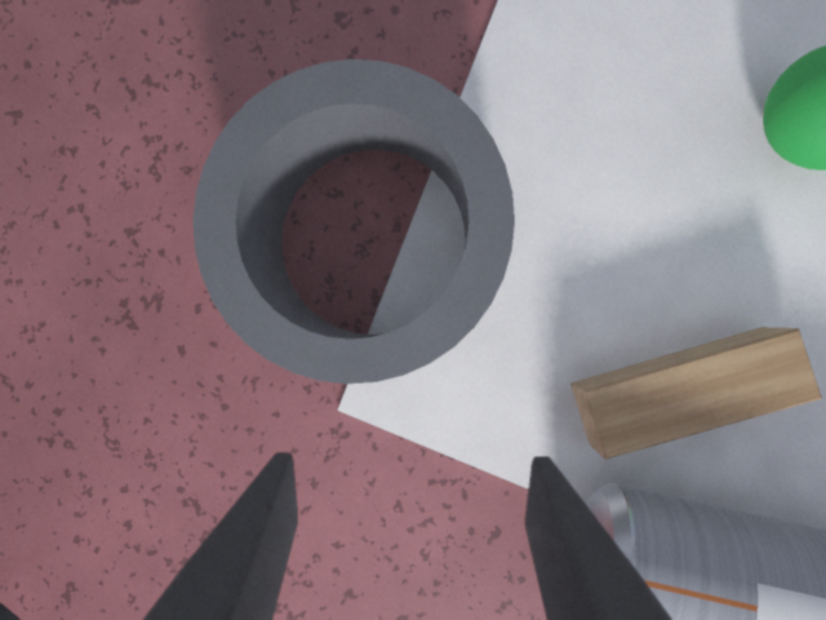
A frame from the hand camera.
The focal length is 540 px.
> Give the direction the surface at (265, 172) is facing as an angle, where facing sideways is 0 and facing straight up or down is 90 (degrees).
0 deg
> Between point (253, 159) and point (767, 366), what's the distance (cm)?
18.8 centimeters
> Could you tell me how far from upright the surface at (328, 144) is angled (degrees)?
0 deg
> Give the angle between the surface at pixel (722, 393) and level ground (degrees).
0 deg
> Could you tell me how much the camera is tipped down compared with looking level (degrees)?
86 deg
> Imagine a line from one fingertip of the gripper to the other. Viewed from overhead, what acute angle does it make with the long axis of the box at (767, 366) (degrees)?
18 deg
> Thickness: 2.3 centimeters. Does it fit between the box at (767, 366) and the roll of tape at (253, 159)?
yes
